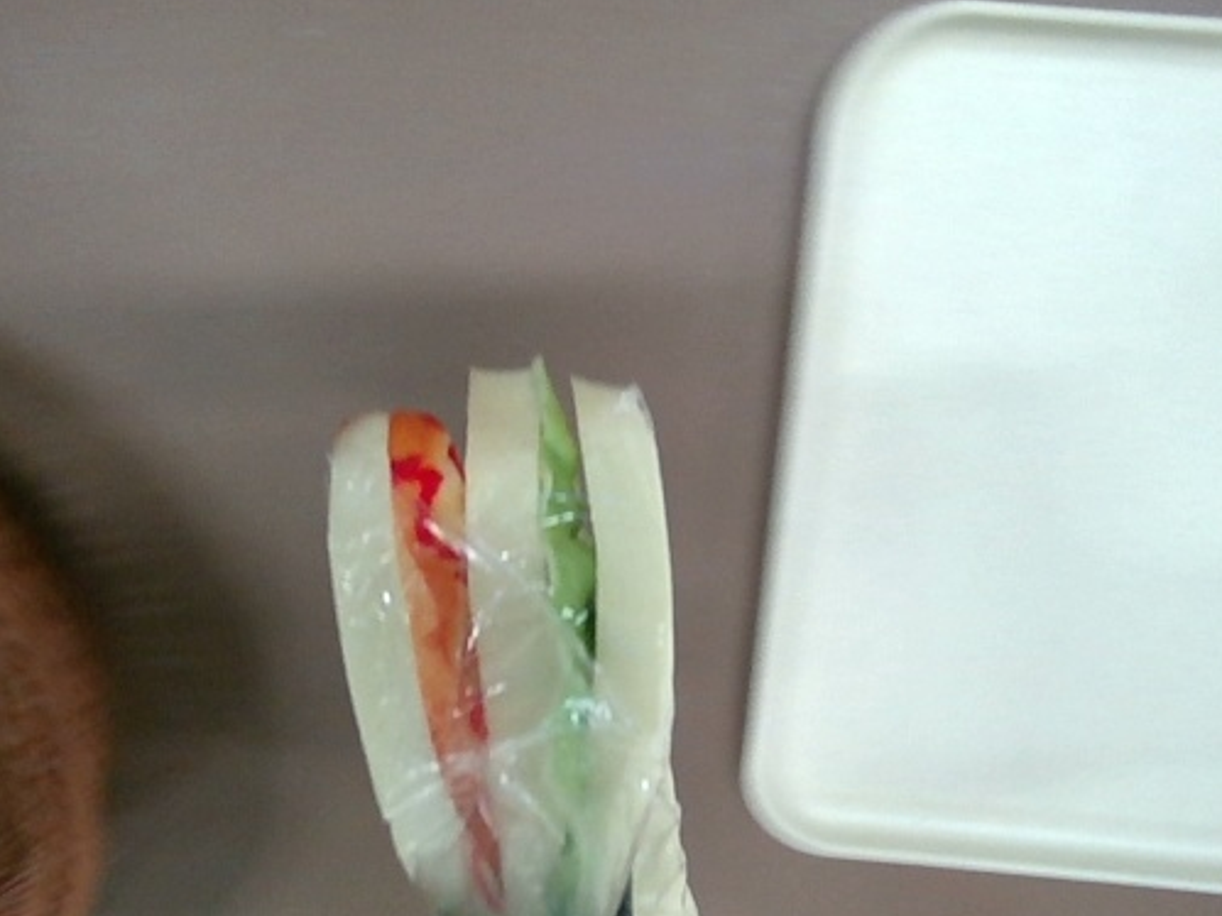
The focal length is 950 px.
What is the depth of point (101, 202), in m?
0.28
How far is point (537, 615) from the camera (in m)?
0.14
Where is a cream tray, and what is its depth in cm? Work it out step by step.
Position in the image: (1130, 454)
Edge pixels: (1091, 880), (1148, 15)
Apparent size = √((1148 − 1091)² + (880 − 15)²) = 867 px
True size ≈ 27.5 cm
Depth = focal length × true size ÷ apparent size = 950 × 27.5 ÷ 867 = 30.1 cm
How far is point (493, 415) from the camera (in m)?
0.16
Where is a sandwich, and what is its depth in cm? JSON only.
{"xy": [503, 674], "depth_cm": 14.0}
